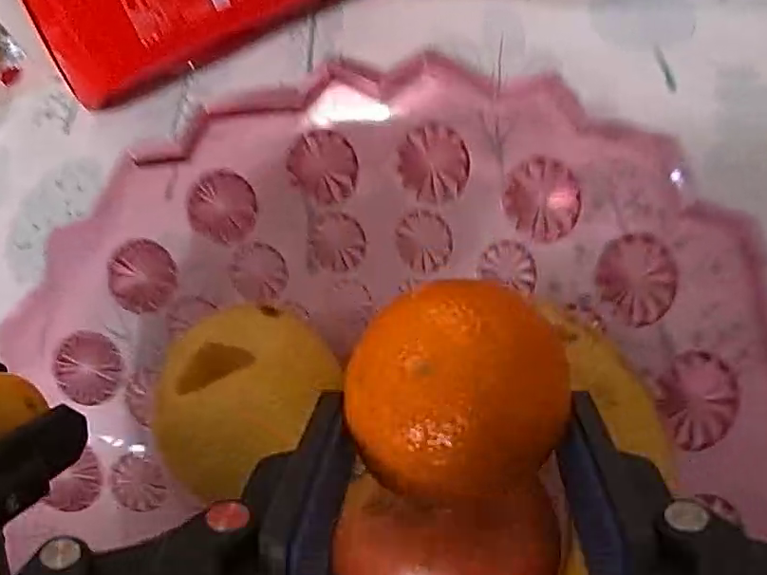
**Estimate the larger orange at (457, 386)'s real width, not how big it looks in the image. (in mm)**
43 mm

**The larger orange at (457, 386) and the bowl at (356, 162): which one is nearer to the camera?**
the larger orange

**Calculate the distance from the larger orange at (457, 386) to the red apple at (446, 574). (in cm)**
6.6 cm

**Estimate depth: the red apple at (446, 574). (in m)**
0.131 m

